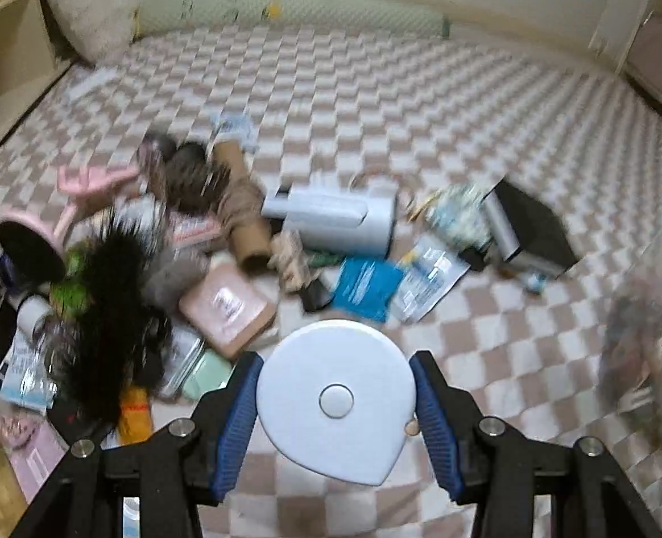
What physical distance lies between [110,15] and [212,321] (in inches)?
32.86

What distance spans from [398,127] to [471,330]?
1.157 feet

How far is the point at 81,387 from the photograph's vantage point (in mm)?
213

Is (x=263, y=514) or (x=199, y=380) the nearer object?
(x=263, y=514)

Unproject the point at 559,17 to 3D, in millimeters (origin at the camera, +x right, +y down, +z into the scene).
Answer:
(827, -915, 813)

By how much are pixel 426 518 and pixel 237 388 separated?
0.805 feet

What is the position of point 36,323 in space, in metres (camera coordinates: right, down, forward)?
(-0.273, 0.050, 0.235)

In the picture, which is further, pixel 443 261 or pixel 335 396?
pixel 443 261

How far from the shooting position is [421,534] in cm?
22.1

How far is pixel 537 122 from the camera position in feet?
1.981

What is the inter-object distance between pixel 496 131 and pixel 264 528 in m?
0.676

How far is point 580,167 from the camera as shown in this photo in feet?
1.746

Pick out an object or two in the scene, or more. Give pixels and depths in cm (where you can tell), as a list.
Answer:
- pale cylinder appliance (330, 219): 34.6 cm
- checked bedcover (450, 108): 58.6 cm
- white teardrop-shaped case (336, 401): 9.8 cm
- clear container (661, 369)

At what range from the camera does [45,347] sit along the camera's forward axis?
23.9 cm

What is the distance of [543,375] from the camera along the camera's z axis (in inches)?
12.15

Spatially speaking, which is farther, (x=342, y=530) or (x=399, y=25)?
(x=399, y=25)

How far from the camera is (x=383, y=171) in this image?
46.1cm

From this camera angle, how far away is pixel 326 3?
2.438ft
